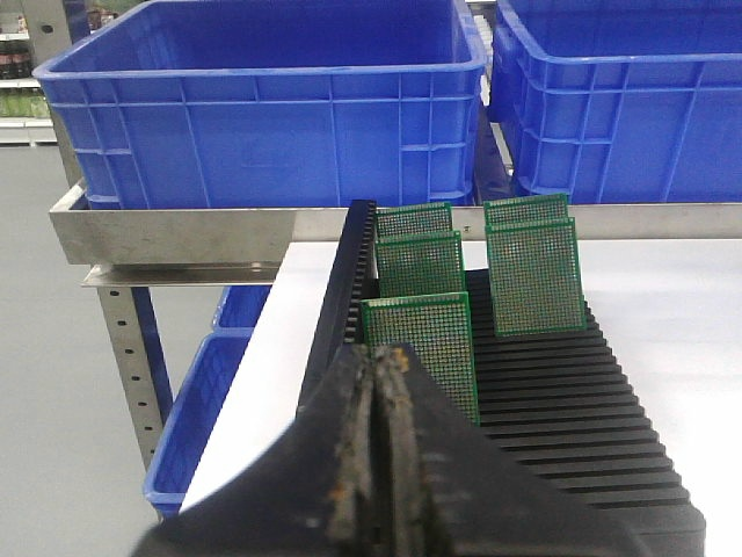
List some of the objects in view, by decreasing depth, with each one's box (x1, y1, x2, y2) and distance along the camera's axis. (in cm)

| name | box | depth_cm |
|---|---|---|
| blue plastic bin | [144, 330, 252, 518] | 93.3 |
| metal shelf rack | [50, 185, 742, 466] | 62.4 |
| blue plastic bin | [35, 0, 486, 209] | 53.5 |
| blue plastic bin | [490, 0, 742, 203] | 52.3 |
| black slotted rack | [467, 270, 705, 557] | 32.1 |

